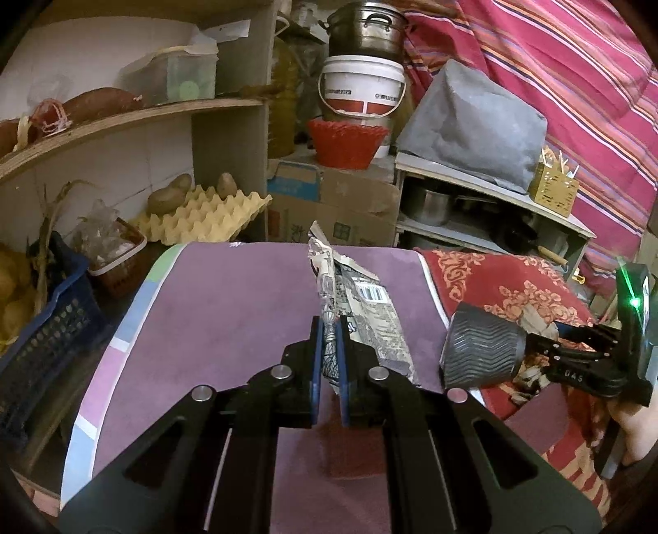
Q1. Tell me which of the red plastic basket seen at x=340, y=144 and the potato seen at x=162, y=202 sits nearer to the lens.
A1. potato

